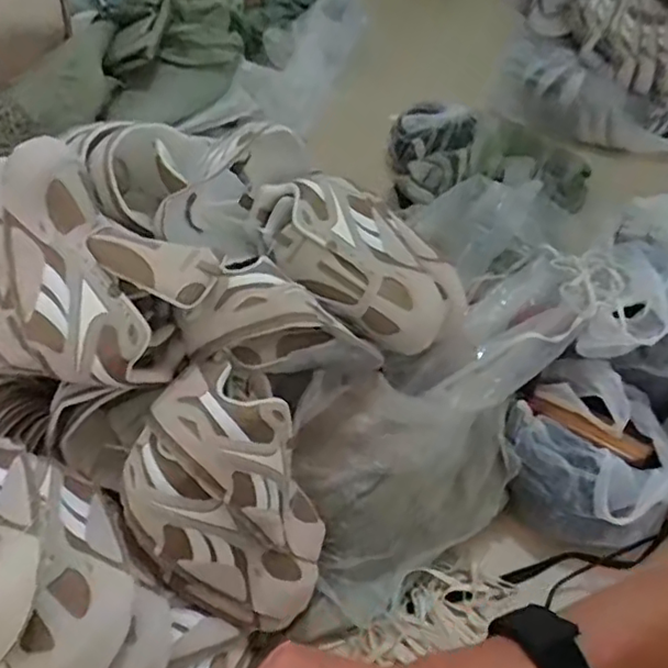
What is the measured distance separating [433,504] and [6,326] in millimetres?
511

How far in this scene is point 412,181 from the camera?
1.182m

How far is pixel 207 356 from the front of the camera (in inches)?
25.08

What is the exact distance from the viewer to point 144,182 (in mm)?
812

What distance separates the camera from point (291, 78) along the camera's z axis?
1.589 metres

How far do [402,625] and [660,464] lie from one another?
0.367 metres

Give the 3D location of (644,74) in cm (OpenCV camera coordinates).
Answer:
(74.2, -62.1, 149.0)

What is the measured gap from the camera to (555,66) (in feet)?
4.635

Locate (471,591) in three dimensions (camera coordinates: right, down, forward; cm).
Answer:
(16.5, 30.7, 74.4)

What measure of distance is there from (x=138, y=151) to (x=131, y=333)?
0.995ft

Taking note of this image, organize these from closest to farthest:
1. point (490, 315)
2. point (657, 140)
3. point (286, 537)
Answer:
point (286, 537)
point (490, 315)
point (657, 140)

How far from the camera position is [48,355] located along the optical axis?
1.957 feet

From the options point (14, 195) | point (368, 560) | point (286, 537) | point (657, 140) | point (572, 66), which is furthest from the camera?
point (657, 140)

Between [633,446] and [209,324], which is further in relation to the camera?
[633,446]

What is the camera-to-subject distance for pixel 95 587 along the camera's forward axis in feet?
1.814

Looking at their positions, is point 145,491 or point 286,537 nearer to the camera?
point 145,491

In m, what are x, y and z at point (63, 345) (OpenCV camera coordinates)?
(-0.258, 0.011, 0.593)

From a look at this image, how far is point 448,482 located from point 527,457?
0.340ft

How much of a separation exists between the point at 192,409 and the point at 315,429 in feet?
0.629

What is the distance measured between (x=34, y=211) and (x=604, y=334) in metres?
0.671

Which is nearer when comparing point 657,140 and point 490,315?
point 490,315

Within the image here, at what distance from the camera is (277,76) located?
1.570 metres

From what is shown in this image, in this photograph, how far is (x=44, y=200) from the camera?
0.592 m
